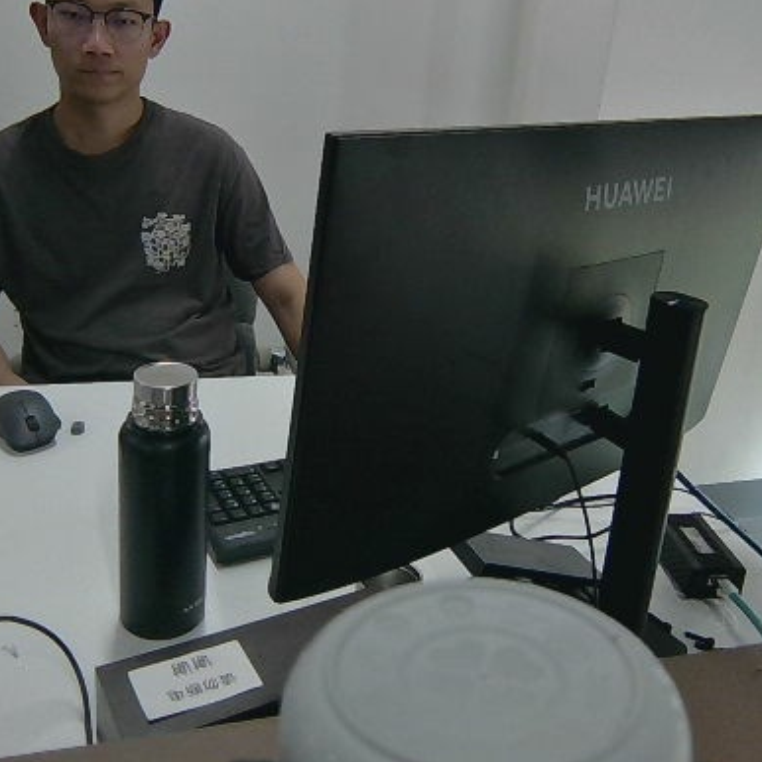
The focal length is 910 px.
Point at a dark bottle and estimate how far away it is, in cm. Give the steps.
Pixel: (166, 432)
Endpoints: (119, 501), (203, 501)
Span in the image = 203 − 119 = 84 px
Actual span ≈ 6.5 cm
Depth = focal length × actual span ÷ span in the image = 910 × 6.5 ÷ 84 = 70.4 cm
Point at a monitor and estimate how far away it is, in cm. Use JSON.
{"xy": [477, 251], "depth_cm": 57.3}
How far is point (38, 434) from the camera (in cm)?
99.9
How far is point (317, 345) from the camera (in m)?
0.525
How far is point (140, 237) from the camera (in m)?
1.447
